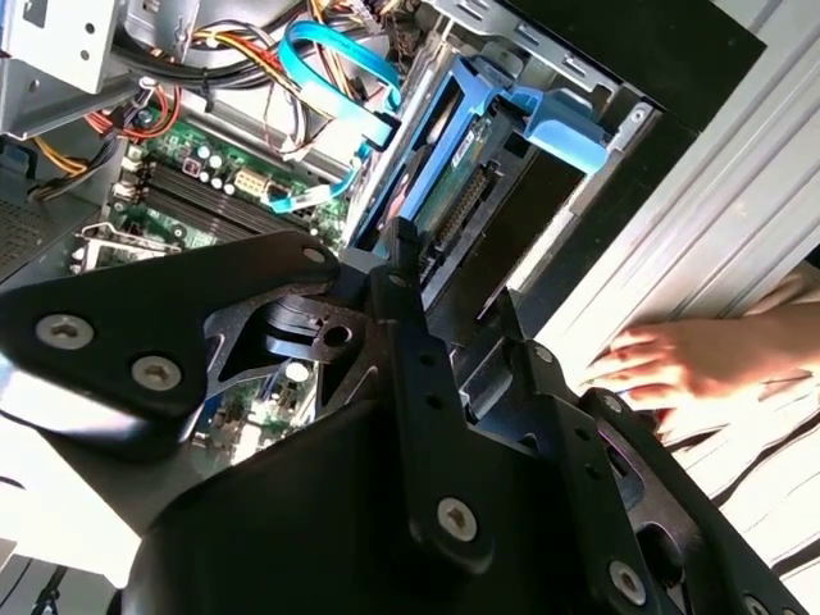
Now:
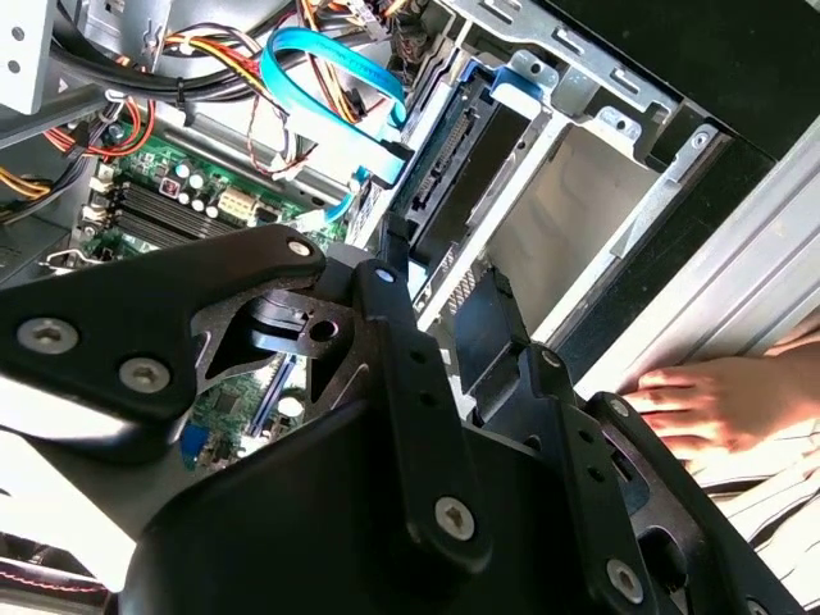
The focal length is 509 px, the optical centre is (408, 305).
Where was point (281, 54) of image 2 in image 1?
[297, 44]
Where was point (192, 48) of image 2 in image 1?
[217, 41]
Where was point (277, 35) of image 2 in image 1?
[293, 27]
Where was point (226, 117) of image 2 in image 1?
[241, 104]
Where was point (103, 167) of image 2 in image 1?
[132, 148]
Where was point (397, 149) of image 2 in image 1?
[391, 121]
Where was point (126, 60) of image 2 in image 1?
[158, 52]
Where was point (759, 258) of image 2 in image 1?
[725, 235]
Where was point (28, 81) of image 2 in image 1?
[95, 67]
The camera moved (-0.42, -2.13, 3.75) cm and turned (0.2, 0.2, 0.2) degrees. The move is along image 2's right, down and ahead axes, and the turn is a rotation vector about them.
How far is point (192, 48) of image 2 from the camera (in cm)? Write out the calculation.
Match in image 1: (217, 41)
Lens distortion: small
Without the rotation = (217, 41) rotated by (-0.2, -0.2, -0.2) degrees = (214, 44)
Parallax in x = 214 - 192 = 22 px
Pixels from centre = 214 - 408 = -194 px
Depth = (focal length · move right - pixels from centre · move ahead) / parallax = (509 · (-0.42) - (-194) · 3.75) / 22 = (-213.78 - (-727.5)) / 22 = 513.72 / 22 = 23.4 cm
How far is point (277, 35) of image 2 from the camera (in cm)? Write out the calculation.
Match in image 1: (293, 27)
Lens distortion: small
Without the rotation = (293, 27) rotated by (-0.2, -0.2, -0.2) degrees = (290, 29)
Parallax in x = 290 - 277 = 13 px
Pixels from centre = 290 - 408 = -118 px
Depth = (focal length · move right - pixels from centre · move ahead) / parallax = (509 · (-0.42) - (-118) · 3.75) / 13 = (-213.78 - (-442.5)) / 13 = 228.72 / 13 = 17.6 cm
